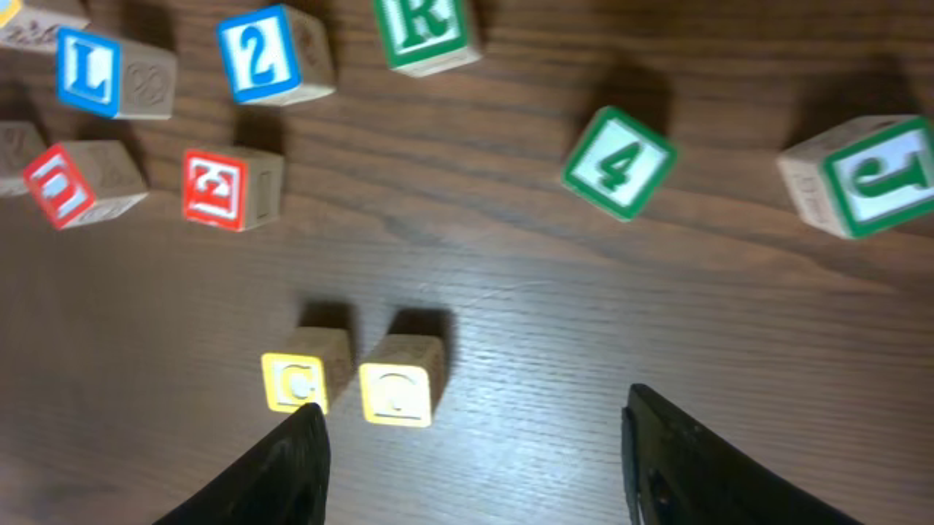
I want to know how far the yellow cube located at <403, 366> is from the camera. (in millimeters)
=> About 201 millimeters
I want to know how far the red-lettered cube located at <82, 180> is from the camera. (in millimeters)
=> About 209 millimeters
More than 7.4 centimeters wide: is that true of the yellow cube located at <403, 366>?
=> No
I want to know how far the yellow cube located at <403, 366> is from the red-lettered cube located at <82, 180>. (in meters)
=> About 0.166 meters
